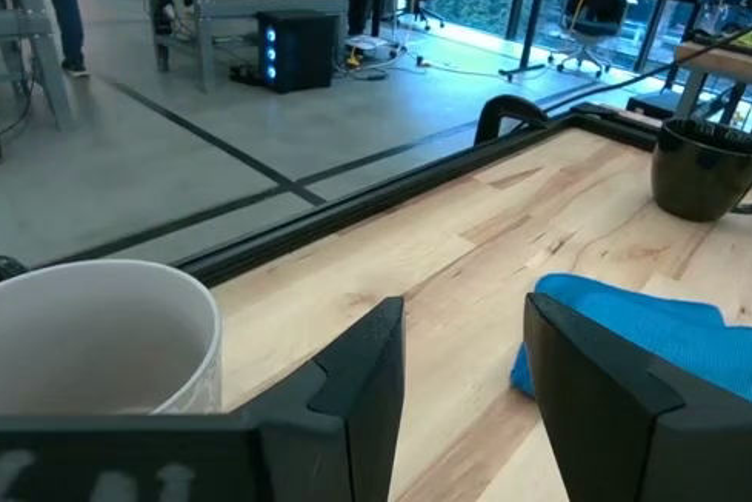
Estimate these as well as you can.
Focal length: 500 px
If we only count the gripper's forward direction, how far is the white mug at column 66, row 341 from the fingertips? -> 92 millimetres.
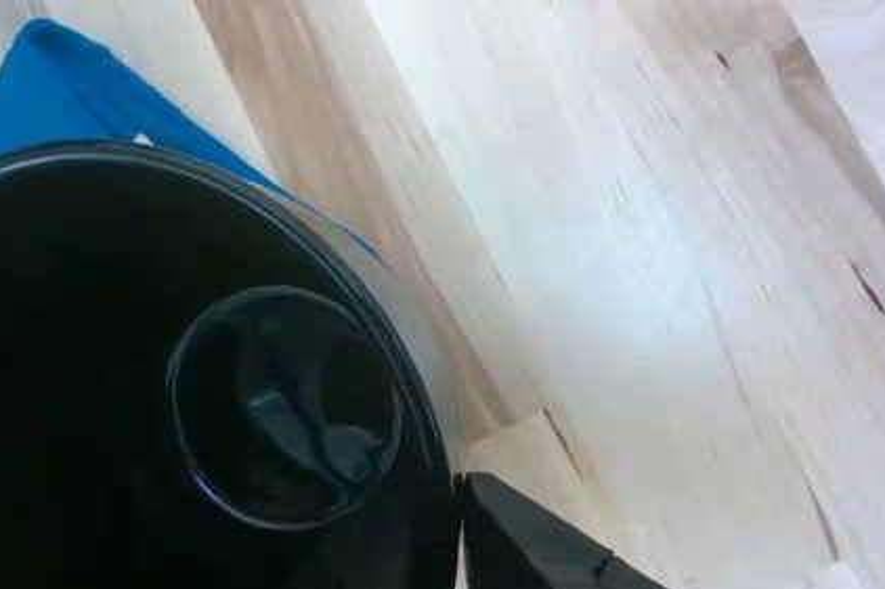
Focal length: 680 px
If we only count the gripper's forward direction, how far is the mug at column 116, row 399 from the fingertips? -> 56 millimetres.
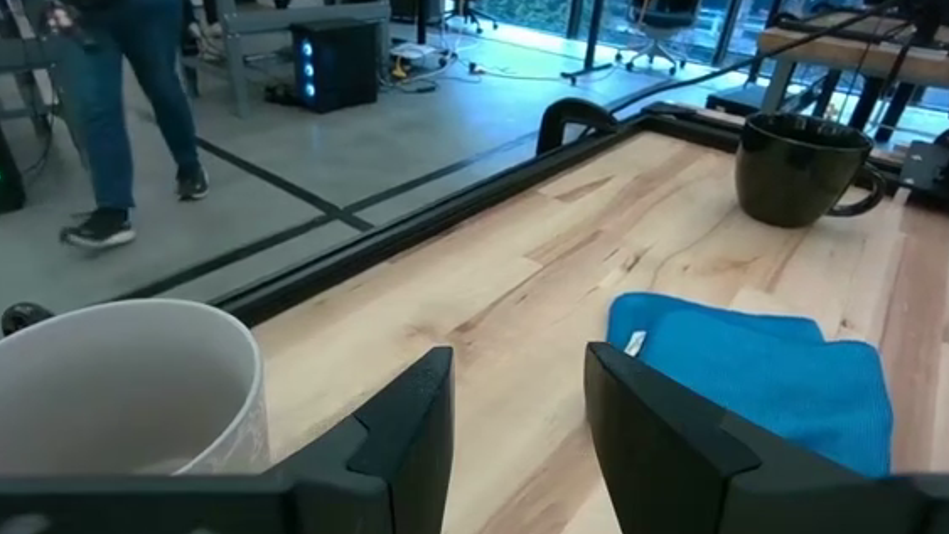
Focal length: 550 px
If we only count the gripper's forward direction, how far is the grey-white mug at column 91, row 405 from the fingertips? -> 93 millimetres.
